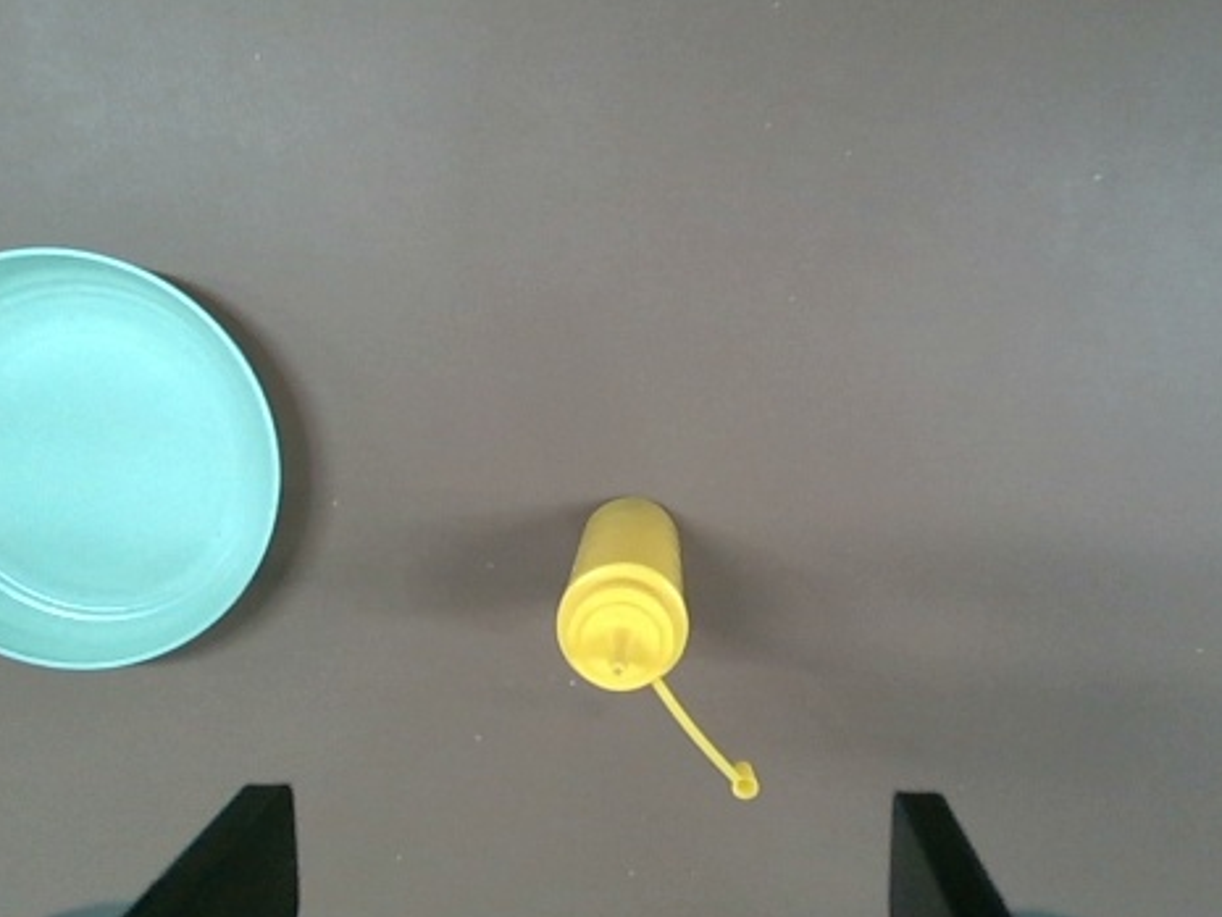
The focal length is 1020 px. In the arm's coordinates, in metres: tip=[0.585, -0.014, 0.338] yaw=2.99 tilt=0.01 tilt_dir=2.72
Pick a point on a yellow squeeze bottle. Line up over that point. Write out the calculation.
Yellow squeeze bottle: at (624, 624)
Going straight down, the gripper lands at: (631, 483)
Error right in the picture ≈ -0.001 m
Error up in the picture ≈ -0.025 m
Picture right, in the arm's axes = (cos(yaw), sin(yaw)) = (cos(2.99), sin(2.99)) = (-0.989, 0.151)
Picture up, in the arm's axes = (-sin(yaw), cos(yaw)) = (-0.151, -0.989)
Move = error right × picture right + error up × picture up = -0.001 × (-0.989, 0.151) + (-0.025) × (-0.151, -0.989) = (0.005, 0.025) m
Goal = tip + move = (0.585, -0.014) + (0.005, 0.025) = (0.590, 0.011) m
Distance to move = √(0.005² + 0.025²) = 0.025 m
Lined up to begin with (within 0.02 m)? 0.025 ≥ 0.02, so no
